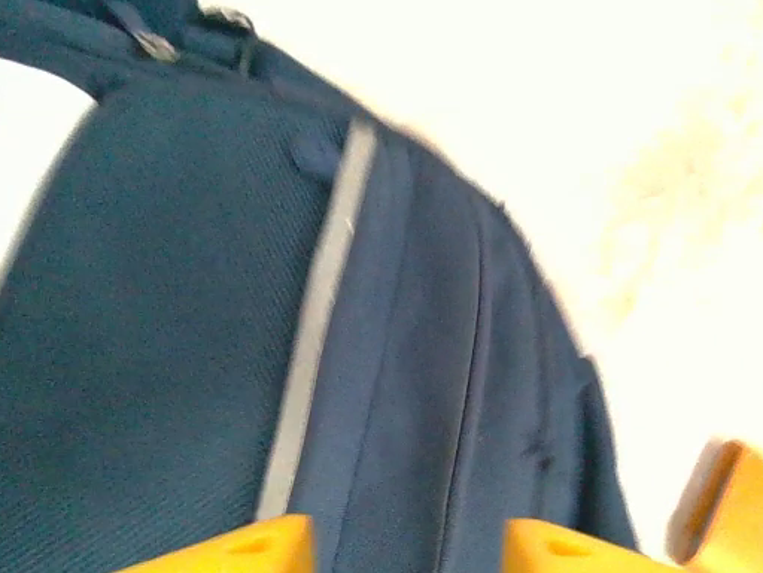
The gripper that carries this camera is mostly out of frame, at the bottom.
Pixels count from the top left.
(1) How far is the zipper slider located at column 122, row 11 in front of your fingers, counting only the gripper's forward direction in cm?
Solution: 20
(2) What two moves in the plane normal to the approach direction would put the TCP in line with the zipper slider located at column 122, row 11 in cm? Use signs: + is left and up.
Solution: [12, 9]
